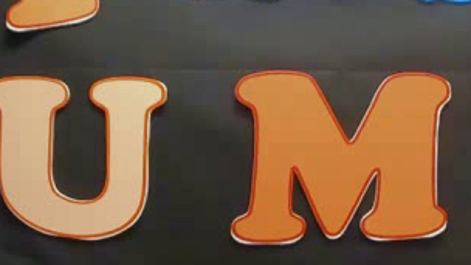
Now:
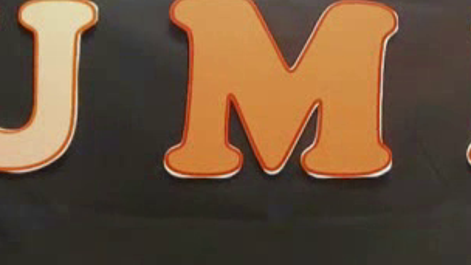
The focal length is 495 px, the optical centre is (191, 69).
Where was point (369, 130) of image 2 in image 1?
[425, 195]
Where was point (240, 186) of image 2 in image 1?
[303, 251]
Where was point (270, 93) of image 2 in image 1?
[331, 164]
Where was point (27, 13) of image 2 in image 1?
[97, 91]
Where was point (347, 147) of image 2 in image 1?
[404, 211]
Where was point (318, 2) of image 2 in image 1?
[375, 76]
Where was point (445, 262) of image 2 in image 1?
out of view
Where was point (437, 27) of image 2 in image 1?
out of view
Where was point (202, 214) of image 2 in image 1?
out of view
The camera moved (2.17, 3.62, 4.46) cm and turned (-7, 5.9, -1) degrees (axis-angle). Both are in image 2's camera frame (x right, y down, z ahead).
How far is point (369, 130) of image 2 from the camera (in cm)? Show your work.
Same point in image 1: (425, 195)
Lens distortion: too large to triangulate
Depth by eye ≈ 72.7 cm
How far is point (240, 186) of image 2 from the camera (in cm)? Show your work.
Same point in image 1: (303, 251)
Lens distortion: too large to triangulate
Depth by eye ≈ 74.0 cm
